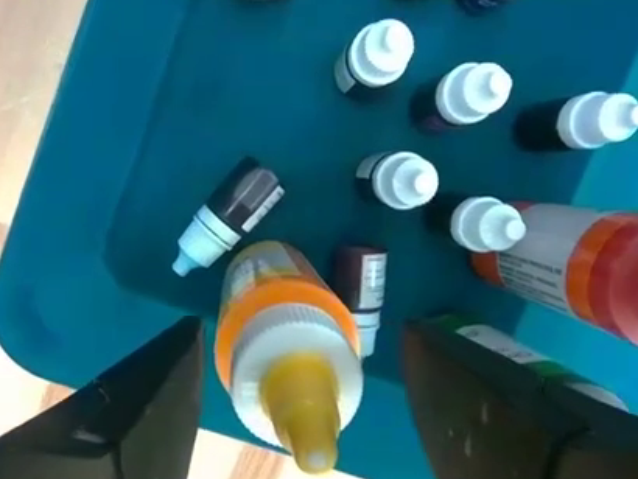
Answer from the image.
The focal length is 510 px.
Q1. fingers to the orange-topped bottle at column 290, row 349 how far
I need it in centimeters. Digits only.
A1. 1.2

